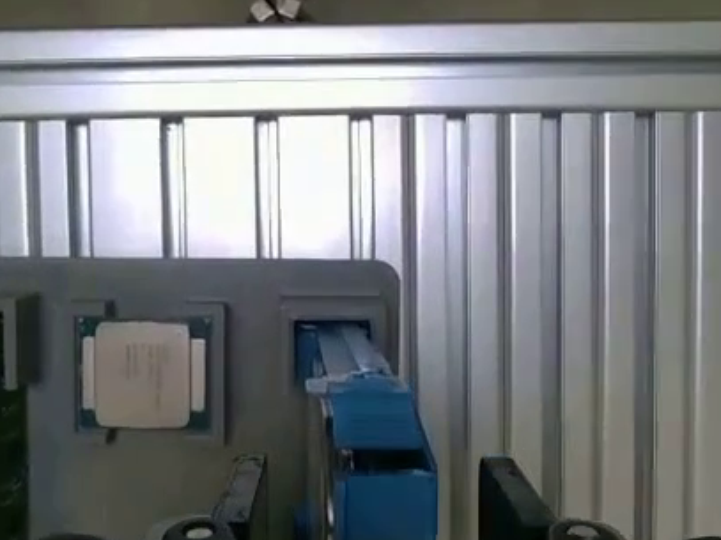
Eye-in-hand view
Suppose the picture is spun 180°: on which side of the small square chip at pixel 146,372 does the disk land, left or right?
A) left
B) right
A)
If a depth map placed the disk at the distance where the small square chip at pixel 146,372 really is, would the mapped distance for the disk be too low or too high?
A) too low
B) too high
B)
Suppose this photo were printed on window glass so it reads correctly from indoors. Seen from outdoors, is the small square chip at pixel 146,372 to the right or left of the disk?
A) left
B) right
B)
